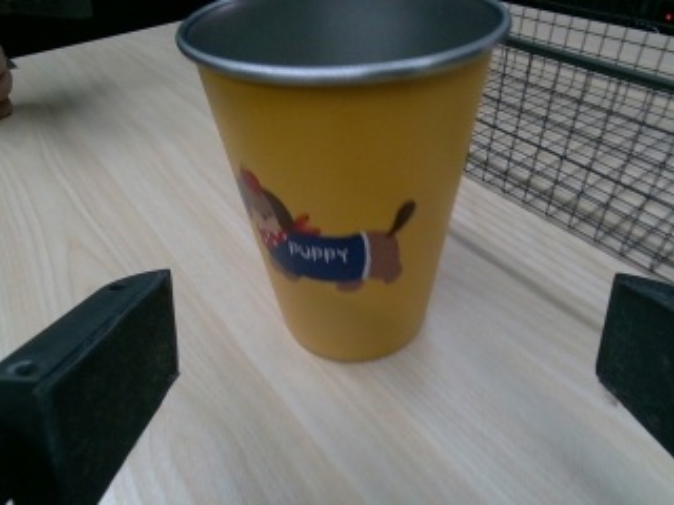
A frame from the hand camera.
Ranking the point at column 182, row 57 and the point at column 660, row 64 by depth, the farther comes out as the point at column 182, row 57.
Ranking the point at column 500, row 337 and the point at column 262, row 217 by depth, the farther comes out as the point at column 500, row 337.
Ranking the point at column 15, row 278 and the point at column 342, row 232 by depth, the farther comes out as the point at column 15, row 278.
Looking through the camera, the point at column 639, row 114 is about 306 millimeters away.
